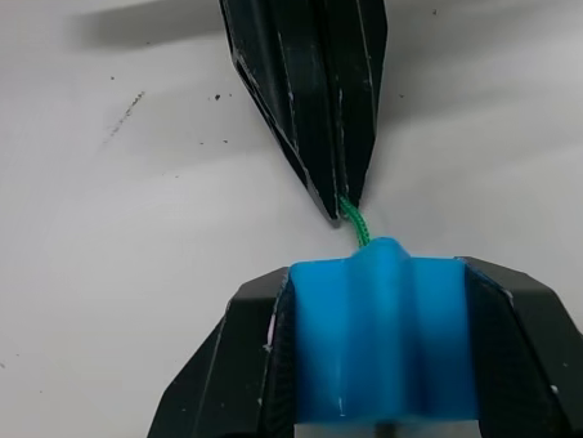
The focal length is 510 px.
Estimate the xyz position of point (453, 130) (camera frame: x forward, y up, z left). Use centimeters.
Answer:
(12.8, 2.3, -4.2)

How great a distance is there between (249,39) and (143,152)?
0.145ft

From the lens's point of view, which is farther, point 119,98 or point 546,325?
point 119,98

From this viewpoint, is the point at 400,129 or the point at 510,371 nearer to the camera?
the point at 510,371

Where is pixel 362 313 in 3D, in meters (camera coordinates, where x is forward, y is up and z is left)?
(0.084, -0.016, -0.012)

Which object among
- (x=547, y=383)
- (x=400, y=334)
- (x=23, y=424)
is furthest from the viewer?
(x=23, y=424)

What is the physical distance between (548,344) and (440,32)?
10.7 cm

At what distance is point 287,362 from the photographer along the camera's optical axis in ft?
0.251

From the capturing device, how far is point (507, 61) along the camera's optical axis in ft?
0.450

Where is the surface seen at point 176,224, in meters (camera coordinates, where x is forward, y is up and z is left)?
(0.125, -0.002, 0.028)

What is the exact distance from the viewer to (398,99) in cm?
13.3

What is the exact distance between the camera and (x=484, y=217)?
4.59 inches

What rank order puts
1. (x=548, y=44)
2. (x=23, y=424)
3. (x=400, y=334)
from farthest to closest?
(x=548, y=44) → (x=23, y=424) → (x=400, y=334)

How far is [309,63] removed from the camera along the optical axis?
11.0 centimetres

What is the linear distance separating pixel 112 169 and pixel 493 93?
0.102 meters

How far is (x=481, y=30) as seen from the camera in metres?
0.143

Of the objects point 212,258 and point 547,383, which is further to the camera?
point 212,258

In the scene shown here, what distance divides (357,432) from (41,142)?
0.110 metres

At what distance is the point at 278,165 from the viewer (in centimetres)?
12.9

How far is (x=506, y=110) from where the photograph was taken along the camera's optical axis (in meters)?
0.130

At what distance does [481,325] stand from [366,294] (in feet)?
0.065

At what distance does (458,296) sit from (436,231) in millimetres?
32

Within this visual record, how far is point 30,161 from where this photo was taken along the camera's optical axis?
137 mm
